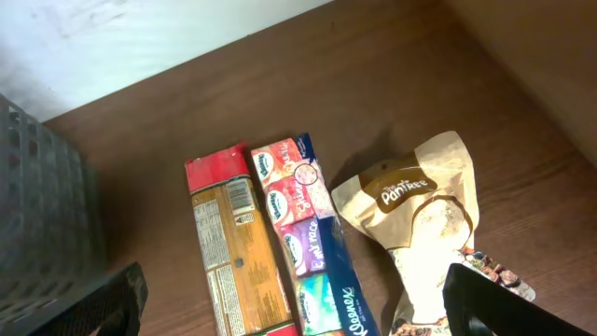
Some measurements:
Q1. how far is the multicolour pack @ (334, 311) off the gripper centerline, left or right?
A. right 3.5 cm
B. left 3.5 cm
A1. A

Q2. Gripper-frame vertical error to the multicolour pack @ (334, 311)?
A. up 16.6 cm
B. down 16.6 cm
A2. B

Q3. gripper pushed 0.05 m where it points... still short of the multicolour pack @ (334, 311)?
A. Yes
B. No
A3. A

